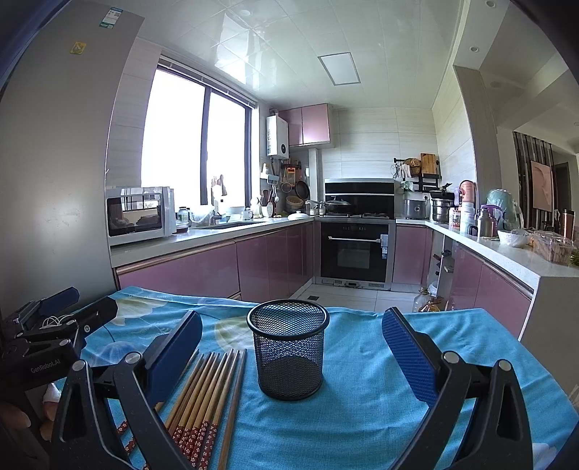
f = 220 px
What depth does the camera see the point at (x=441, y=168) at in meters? 2.19 m.
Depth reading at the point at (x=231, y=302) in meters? 0.46 m.
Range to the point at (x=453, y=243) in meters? 1.24 m.
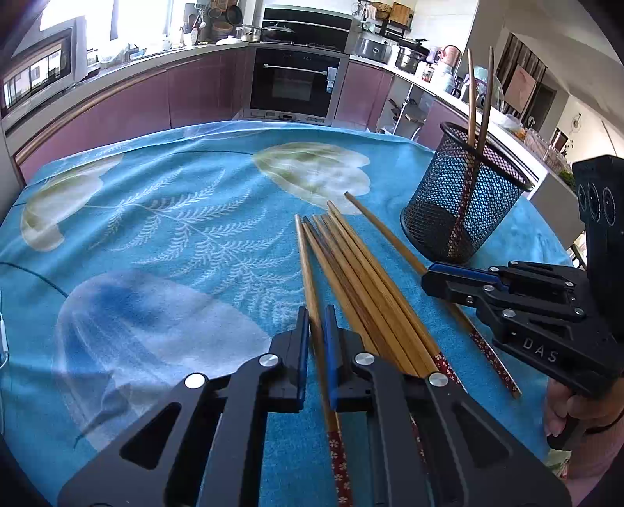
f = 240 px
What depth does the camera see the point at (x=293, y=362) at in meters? 0.08 m.
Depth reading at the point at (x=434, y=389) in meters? 0.06 m.
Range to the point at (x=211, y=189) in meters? 0.19 m.
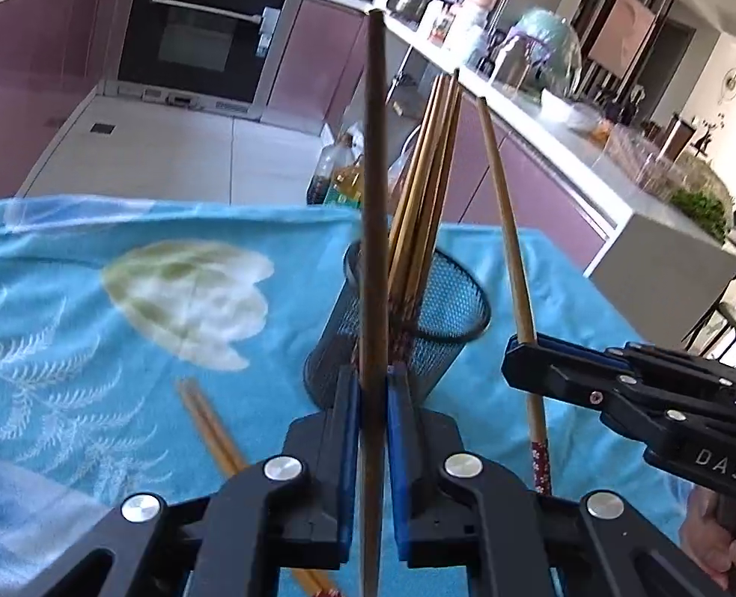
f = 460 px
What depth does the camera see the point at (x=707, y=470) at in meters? 0.11 m.
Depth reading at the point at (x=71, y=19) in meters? 1.19 m.
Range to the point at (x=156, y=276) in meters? 0.31 m.
